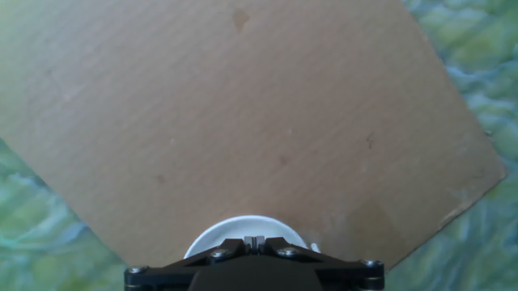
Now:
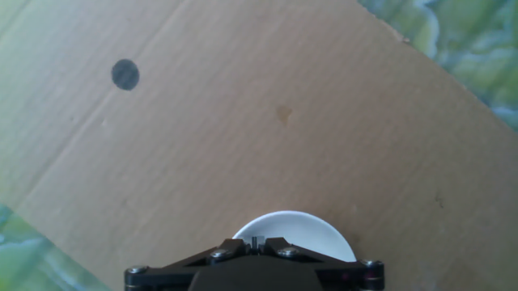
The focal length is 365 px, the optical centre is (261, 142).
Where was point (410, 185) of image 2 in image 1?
[348, 121]
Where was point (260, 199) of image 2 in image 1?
[198, 100]
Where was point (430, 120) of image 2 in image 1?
[384, 62]
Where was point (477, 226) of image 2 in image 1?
[397, 173]
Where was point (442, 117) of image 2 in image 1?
[396, 63]
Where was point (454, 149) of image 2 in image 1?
[398, 96]
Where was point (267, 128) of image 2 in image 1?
[222, 28]
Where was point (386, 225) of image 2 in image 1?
[315, 154]
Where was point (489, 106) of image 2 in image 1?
[443, 62]
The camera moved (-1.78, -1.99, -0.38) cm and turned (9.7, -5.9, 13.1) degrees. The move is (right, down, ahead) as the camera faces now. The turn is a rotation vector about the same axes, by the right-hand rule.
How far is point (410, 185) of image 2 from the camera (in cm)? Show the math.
In image 1: (348, 121)
Lens distortion: small
With the camera's turn undone = (348, 121) rotated by (-9.7, 5.9, -13.1) degrees = (388, 159)
Shift in y = 159 − 185 = -26 px
Pixels from centre = 159 − 142 = 17 px
Depth = (focal length × move down − pixels from centre × move ahead) / shift = (365 × (-1.99) − 17 × (-0.38)) / (-26) = (-726.35 − (-6.46)) / (-26) = -719.89 / (-26) = 27.7 cm
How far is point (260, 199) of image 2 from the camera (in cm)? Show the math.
In image 1: (198, 100)
Lens distortion: small
With the camera's turn undone = (198, 100) rotated by (-9.7, 5.9, -13.1) degrees = (235, 173)
Shift in y = 173 − 199 = -26 px
Pixels from centre = 173 − 142 = 31 px
Depth = (focal length × move down − pixels from centre × move ahead) / shift = (365 × (-1.99) − 31 × (-0.38)) / (-26) = (-726.35 − (-11.78)) / (-26) = -714.57 / (-26) = 27.5 cm
